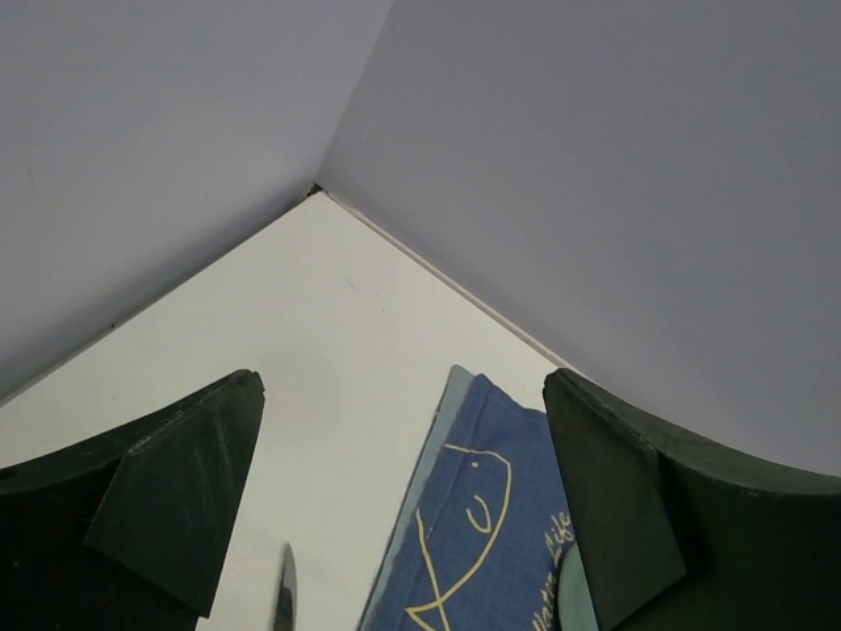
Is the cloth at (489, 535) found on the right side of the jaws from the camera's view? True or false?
true
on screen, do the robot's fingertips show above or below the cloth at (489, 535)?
above
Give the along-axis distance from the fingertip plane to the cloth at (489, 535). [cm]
7.4
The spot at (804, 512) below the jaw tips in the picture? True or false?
true
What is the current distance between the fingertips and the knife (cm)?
32.2
